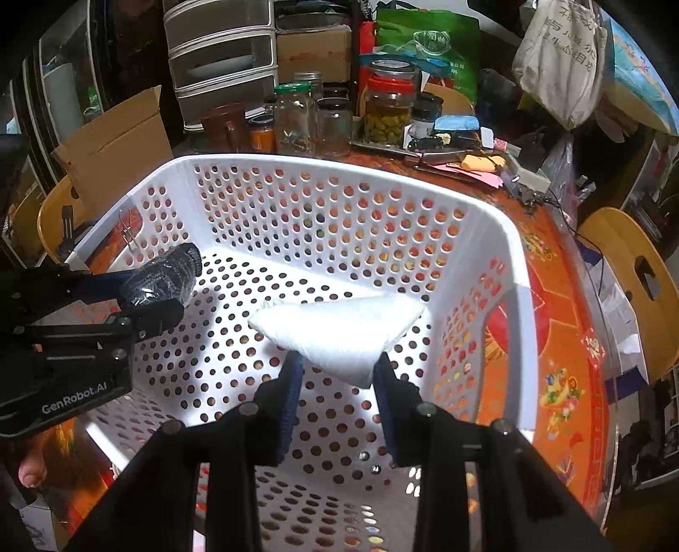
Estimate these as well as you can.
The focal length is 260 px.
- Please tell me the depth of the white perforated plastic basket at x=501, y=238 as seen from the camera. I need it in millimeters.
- 135 mm.
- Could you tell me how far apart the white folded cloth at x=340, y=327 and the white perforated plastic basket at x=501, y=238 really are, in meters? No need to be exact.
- 0.11 m.
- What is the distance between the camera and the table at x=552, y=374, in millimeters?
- 197 mm.
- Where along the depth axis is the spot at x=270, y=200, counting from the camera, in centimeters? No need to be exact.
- 21 cm.
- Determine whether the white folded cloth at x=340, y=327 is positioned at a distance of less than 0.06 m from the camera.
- No.
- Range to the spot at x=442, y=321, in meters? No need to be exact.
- 0.21 m.
